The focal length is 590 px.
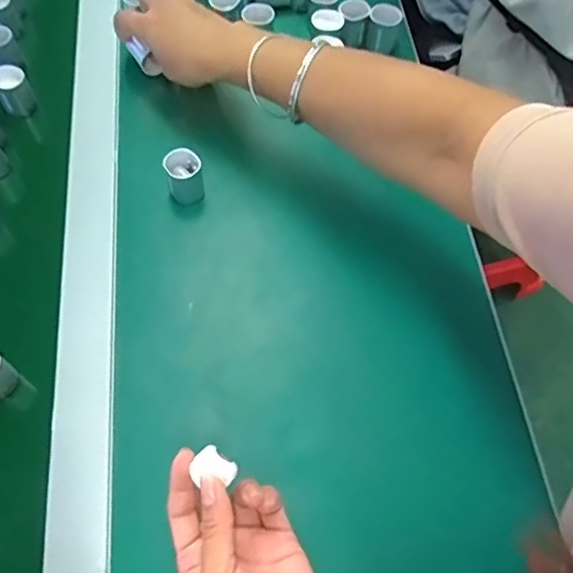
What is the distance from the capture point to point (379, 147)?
379 mm

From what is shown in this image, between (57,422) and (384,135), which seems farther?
(57,422)

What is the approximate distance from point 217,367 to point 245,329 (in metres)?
0.036

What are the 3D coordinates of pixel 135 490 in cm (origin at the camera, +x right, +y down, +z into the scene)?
(-10.1, 13.8, 39.1)

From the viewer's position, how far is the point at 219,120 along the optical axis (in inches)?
21.94

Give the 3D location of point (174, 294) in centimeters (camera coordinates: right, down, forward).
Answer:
(-8.6, 0.7, 45.3)

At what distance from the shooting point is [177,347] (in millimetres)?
438

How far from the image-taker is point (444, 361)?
0.448m

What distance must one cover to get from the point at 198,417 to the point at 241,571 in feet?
0.417

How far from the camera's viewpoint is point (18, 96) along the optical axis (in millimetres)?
557

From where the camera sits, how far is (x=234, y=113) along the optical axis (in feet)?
1.834

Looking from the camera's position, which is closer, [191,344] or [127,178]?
[191,344]

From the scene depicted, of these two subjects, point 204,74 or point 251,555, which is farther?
point 204,74

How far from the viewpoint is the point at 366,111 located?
0.373 metres

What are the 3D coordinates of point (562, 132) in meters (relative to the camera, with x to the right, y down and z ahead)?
(0.131, -0.073, 0.284)

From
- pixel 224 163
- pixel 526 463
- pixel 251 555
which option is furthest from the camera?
pixel 224 163

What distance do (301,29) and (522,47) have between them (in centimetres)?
28.8

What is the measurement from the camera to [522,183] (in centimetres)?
28.3

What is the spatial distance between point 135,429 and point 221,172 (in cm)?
23.8

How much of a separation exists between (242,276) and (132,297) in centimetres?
8.6

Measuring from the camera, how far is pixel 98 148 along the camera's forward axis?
1.756ft

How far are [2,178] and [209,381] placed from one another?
28.5cm

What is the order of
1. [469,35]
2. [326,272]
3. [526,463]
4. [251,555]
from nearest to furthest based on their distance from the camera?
[251,555]
[526,463]
[326,272]
[469,35]
